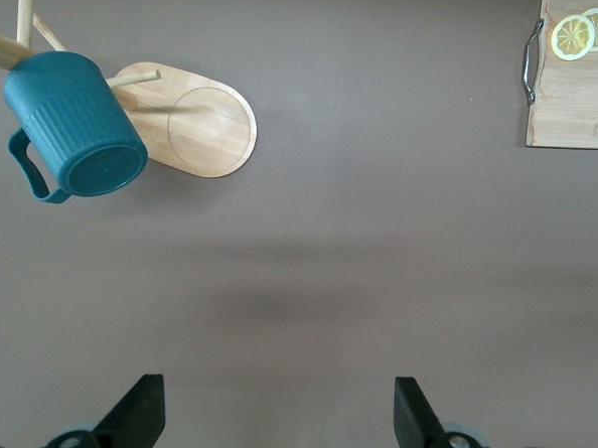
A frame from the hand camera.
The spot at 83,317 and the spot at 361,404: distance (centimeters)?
It's about 47.5 cm.

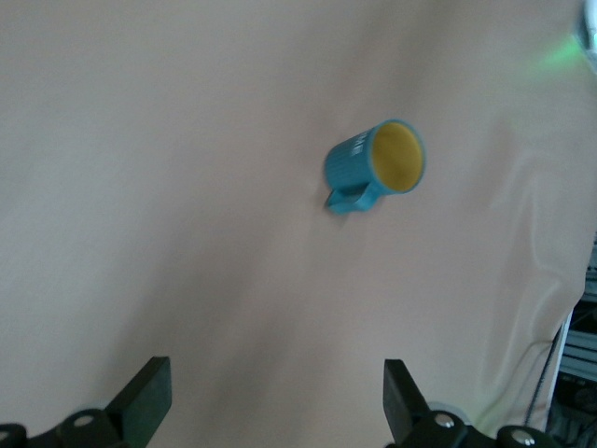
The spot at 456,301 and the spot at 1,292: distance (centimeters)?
It's about 55.7 cm.

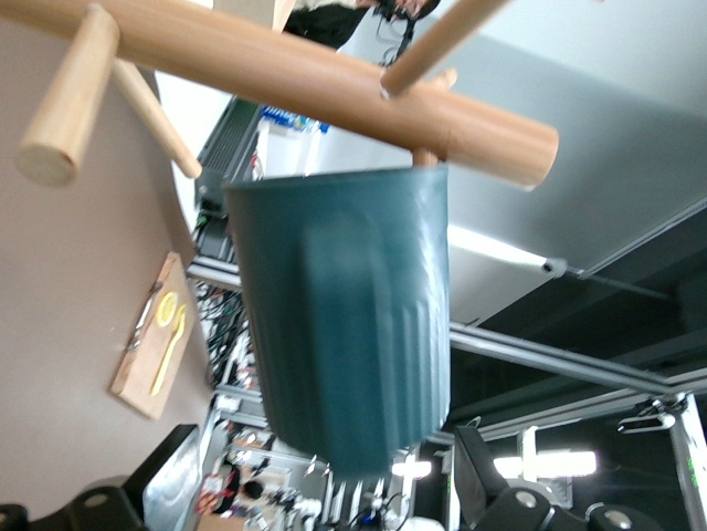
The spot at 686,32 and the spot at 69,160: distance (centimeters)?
It's about 274.8 cm.

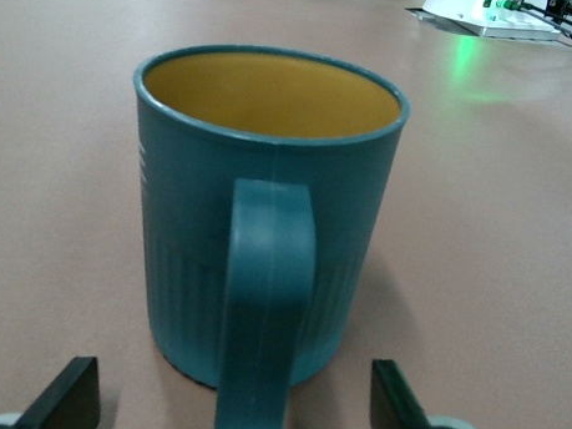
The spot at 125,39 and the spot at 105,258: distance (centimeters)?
It's about 36.3 cm.

